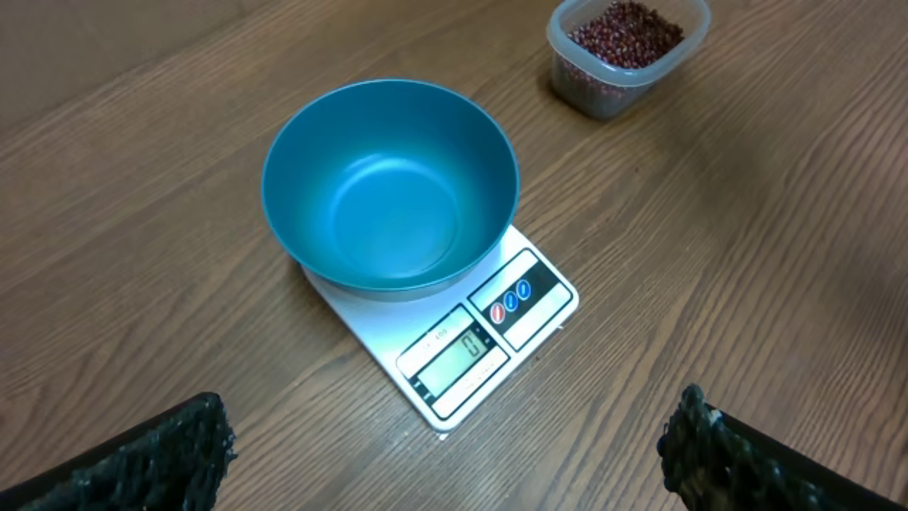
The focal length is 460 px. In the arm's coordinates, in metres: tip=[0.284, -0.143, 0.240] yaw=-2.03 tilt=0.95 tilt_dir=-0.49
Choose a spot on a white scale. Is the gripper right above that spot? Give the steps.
White scale: at (449, 341)
Spot straight below the gripper: (435, 476)
Gap right in the picture ≈ 0.006 m
Gap up in the picture ≈ 0.089 m
Picture right, in the arm's axes = (cos(yaw), sin(yaw)) = (cos(-2.03), sin(-2.03)) = (-0.443, -0.896)
Picture up, in the arm's axes = (-sin(yaw), cos(yaw)) = (0.896, -0.443)
Move = gap right × picture right + gap up × picture up = 0.006 × (-0.443, -0.896) + 0.089 × (0.896, -0.443) = (0.077, -0.045) m
New position = tip + move = (0.284, -0.143) + (0.077, -0.045) = (0.361, -0.188) m
Length of the move = √(0.077² + (-0.045)²) = 0.089 m
Lined up (within 0.02 m)? 0.089 ≥ 0.02, so no
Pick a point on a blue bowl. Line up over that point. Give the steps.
Blue bowl: at (392, 176)
Spot straight below the gripper: (435, 476)
Gap right in the picture ≈ -0.042 m
Gap up in the picture ≈ 0.217 m
Picture right, in the arm's axes = (cos(yaw), sin(yaw)) = (cos(-2.03), sin(-2.03)) = (-0.443, -0.896)
Picture up, in the arm's axes = (-sin(yaw), cos(yaw)) = (0.896, -0.443)
Move = gap right × picture right + gap up × picture up = -0.042 × (-0.443, -0.896) + 0.217 × (0.896, -0.443) = (0.213, -0.058) m
New position = tip + move = (0.284, -0.143) + (0.213, -0.058) = (0.497, -0.201) m
Length of the move = √(0.213² + (-0.058)²) = 0.221 m
Lined up before moving (within 0.02 m)? 0.221 ≥ 0.02, so no
